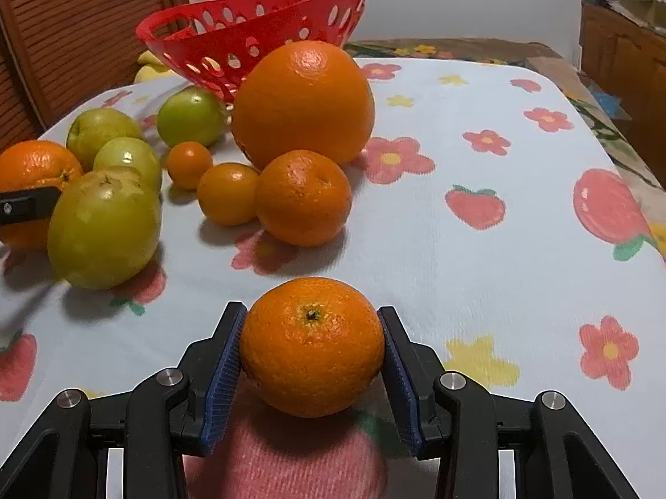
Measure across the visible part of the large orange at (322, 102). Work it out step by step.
Physical size ≈ 7.9 cm
Edge pixels: (233, 108), (373, 99)
Size in pixels = sqrt((373 - 233)^2 + (108 - 99)^2) = 140 px
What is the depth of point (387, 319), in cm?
10.7
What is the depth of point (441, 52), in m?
1.173
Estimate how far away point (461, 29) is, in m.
1.763
